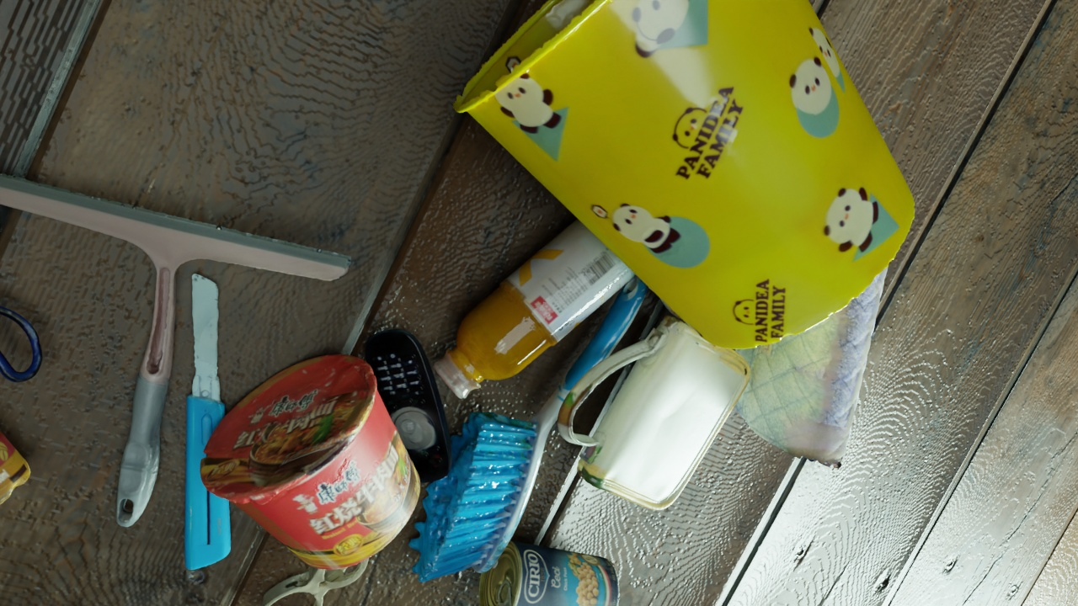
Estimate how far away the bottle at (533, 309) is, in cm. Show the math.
Edges: (445, 384), (606, 247)
Actual size ≈ 17.4 cm
Size in the image = √((606 − 445)² + (384 − 247)²) = 211 px
Focal length ≈ 770 px
Depth = focal length × actual size / size in the image = 770 × 17.4 / 211 = 63.5 cm
